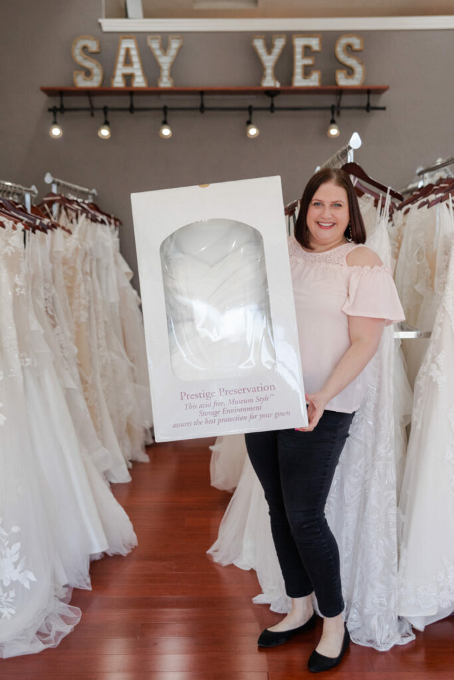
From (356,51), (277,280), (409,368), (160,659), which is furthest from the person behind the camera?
(356,51)

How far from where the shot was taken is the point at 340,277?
1521 mm

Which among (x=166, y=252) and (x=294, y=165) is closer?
(x=166, y=252)

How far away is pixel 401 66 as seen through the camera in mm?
4461

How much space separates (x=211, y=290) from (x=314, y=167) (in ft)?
11.9

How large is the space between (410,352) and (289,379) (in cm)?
112

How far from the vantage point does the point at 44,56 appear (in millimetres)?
4430

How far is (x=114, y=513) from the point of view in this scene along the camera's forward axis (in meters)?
2.43

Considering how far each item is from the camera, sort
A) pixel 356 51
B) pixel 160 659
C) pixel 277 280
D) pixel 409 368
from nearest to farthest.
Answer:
pixel 277 280
pixel 160 659
pixel 409 368
pixel 356 51

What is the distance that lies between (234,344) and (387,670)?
3.72 feet

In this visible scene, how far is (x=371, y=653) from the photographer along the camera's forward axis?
1734mm

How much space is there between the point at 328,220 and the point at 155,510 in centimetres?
194

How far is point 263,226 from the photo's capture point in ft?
4.34

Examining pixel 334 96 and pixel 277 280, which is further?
pixel 334 96

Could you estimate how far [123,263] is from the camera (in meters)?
4.16

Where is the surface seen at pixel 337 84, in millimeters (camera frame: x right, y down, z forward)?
(879, -2036, 4371)

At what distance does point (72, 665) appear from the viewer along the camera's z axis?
1706 mm

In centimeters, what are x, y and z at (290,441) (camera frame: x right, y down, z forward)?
(18, 28, 153)

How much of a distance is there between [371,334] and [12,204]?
1731 mm

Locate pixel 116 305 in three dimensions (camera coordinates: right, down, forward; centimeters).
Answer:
(-77, -24, 383)

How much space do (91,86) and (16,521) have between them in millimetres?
3651

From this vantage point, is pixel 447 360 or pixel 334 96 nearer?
pixel 447 360

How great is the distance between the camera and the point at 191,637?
1847 millimetres
